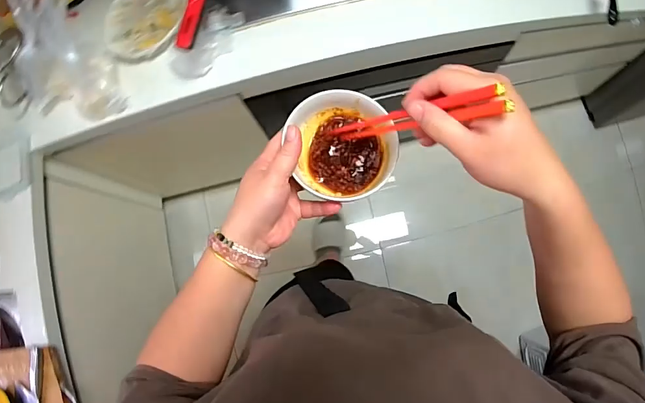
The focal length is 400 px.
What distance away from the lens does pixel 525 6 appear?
63.6cm

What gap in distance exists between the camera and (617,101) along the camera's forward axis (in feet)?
3.956

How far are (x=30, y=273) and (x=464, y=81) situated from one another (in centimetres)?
80.0

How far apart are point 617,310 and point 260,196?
354 mm

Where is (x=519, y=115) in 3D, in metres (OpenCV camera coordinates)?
(0.133, -0.055, 0.240)

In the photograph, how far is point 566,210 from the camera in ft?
0.848

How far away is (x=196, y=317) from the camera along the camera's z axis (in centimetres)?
36.4

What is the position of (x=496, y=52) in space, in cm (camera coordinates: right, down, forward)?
(38.8, -31.8, 77.5)

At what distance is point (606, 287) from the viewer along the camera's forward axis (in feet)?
0.912

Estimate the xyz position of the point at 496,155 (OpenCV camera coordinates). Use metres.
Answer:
(0.118, -0.029, 0.249)

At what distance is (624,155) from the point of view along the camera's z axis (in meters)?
1.334

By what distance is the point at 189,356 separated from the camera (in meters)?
0.359

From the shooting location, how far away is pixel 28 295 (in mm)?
626

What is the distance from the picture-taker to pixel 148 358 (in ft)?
1.183
